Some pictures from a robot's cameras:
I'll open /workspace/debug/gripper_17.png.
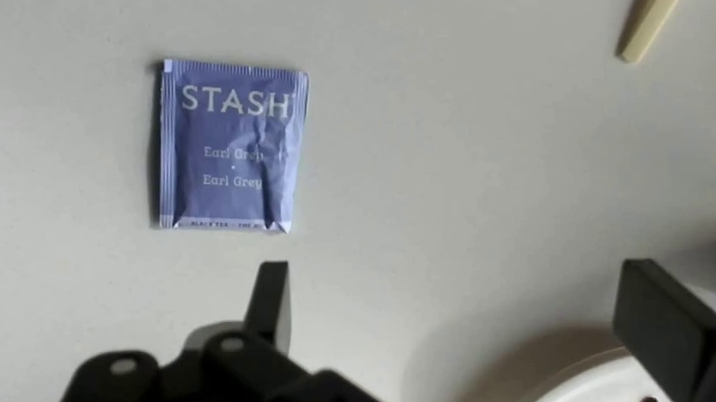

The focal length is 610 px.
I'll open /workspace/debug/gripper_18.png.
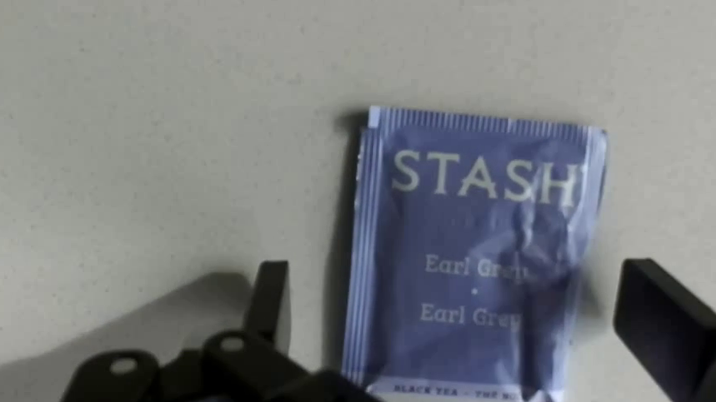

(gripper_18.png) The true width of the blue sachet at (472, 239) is 61 mm.
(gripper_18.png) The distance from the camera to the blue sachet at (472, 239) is 161 mm.
